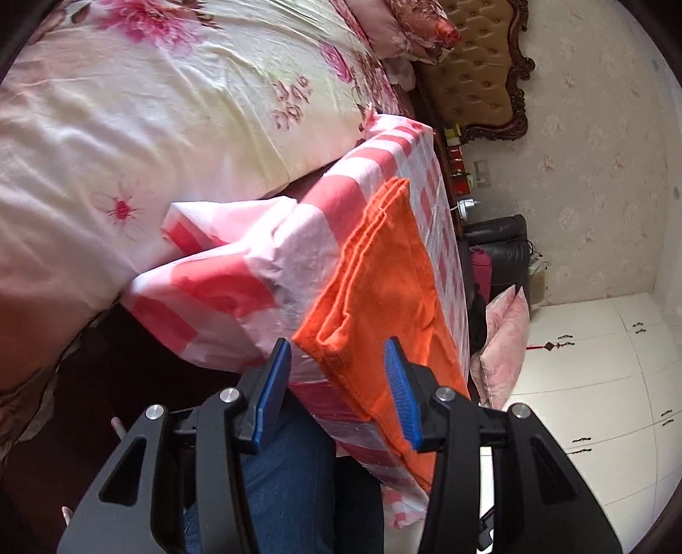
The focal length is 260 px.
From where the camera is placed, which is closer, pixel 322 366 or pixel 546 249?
pixel 322 366

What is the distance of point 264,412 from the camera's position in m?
0.069

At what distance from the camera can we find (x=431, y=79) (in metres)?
1.140

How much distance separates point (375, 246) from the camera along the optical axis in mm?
168

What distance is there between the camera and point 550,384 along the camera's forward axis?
3.769ft

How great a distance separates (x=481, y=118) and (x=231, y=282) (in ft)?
5.431

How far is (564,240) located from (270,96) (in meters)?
2.001

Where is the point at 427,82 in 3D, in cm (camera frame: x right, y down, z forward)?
(50.2, -116.4, 116.0)

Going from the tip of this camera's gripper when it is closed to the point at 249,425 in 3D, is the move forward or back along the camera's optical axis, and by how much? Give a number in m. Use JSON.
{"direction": "back", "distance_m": 0.067}

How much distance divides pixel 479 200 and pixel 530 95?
2.760 feet

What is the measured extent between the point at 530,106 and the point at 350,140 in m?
1.466

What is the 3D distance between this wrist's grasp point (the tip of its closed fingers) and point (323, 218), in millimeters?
69

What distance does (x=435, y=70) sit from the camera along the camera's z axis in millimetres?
1091

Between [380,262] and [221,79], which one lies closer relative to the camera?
[380,262]

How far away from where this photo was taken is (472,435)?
0.056 metres

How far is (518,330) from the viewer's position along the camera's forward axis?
113.9 cm

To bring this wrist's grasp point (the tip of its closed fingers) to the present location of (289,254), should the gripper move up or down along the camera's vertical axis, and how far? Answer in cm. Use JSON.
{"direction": "up", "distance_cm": 4.7}

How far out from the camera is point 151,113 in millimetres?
146

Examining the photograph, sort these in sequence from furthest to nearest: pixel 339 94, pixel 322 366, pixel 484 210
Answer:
pixel 484 210 > pixel 339 94 > pixel 322 366

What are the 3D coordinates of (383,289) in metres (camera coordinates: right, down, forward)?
(0.029, 0.006, 0.178)

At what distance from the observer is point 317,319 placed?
4.76 inches

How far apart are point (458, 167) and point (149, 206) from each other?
148.4 centimetres

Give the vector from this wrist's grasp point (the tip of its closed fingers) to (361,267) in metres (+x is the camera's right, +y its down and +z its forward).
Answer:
(0.011, -0.042, 0.018)

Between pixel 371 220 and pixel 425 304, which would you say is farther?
pixel 425 304

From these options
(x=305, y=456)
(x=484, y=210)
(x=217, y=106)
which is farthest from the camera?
(x=484, y=210)

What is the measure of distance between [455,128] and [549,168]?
705 millimetres

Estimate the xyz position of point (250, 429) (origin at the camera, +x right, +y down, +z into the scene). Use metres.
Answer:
(-0.026, 0.042, 0.062)
